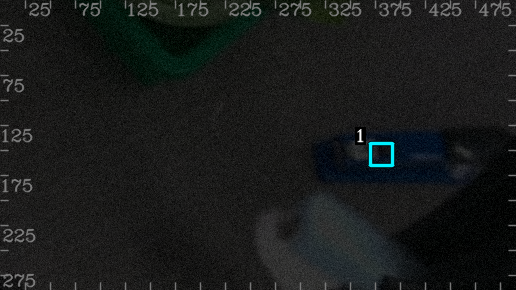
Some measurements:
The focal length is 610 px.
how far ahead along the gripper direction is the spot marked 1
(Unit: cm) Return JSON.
{"result_cm": 23.0}
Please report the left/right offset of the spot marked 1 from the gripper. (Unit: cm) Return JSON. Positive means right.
{"right_cm": 12.8}
